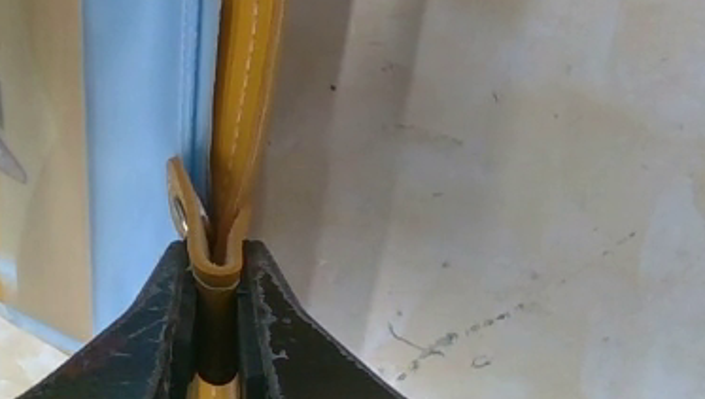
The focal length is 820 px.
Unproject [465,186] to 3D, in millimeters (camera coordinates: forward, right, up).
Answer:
(157, 21, 3)

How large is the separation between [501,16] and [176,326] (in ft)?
0.26

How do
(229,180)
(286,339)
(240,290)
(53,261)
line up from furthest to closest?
(53,261), (229,180), (240,290), (286,339)

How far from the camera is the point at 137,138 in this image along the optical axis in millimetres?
144

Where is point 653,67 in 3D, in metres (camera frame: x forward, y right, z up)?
(0.140, 0.049, 0.022)

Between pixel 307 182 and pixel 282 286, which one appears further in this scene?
pixel 307 182

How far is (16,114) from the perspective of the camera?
15.4 centimetres

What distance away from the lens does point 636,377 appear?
0.534 feet

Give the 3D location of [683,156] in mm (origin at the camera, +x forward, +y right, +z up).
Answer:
(144, 55, 8)

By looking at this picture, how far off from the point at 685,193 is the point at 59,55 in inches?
4.42

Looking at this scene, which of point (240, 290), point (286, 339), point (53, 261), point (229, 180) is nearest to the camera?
point (286, 339)

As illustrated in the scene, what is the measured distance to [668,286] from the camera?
0.505ft

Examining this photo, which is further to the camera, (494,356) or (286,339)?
(494,356)

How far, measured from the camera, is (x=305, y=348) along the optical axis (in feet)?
0.31

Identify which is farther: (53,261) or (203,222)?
(53,261)

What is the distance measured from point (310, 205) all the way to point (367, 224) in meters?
0.01

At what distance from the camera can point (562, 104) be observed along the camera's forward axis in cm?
14.6

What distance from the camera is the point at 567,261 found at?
0.16 m

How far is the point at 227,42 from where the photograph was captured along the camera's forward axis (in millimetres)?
133

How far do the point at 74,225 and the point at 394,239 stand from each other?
0.209 ft

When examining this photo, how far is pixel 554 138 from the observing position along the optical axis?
0.489ft

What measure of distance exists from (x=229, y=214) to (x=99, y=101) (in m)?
0.03
